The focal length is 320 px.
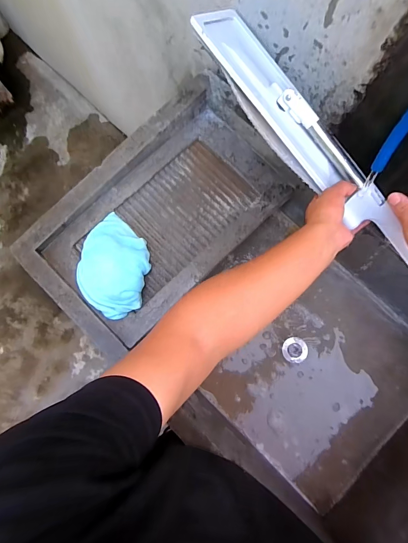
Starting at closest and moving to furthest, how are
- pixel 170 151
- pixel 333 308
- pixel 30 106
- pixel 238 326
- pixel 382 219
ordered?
pixel 238 326
pixel 382 219
pixel 170 151
pixel 333 308
pixel 30 106

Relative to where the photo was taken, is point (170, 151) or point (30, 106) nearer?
point (170, 151)

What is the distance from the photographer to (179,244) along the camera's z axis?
0.627m

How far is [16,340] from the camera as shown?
1.405m

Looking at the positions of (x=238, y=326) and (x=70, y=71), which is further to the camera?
(x=70, y=71)

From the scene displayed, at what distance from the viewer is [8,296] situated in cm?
140.0

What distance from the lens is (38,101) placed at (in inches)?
59.85

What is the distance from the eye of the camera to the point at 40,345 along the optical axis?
1.355 metres

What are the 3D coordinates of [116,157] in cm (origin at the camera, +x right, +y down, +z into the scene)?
(-16.9, -22.1, 61.4)

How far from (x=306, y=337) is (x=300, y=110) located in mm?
484

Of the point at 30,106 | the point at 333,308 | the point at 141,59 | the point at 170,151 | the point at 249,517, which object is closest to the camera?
the point at 249,517

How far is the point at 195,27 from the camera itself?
45.0 centimetres

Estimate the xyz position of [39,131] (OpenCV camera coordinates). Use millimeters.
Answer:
(-777, -659, 1495)

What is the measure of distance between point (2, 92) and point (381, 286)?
66.37 inches

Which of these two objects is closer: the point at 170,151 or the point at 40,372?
the point at 170,151

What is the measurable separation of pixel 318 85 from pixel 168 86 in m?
0.498

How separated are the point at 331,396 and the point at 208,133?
0.638 m

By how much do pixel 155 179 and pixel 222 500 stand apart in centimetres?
55.4

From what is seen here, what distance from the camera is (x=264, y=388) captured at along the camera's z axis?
2.351 ft

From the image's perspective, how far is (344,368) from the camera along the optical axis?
724mm

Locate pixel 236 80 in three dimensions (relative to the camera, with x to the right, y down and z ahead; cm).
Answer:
(4.7, -27.5, 45.5)

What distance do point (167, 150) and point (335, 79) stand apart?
1.084 ft

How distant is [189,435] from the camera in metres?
0.533
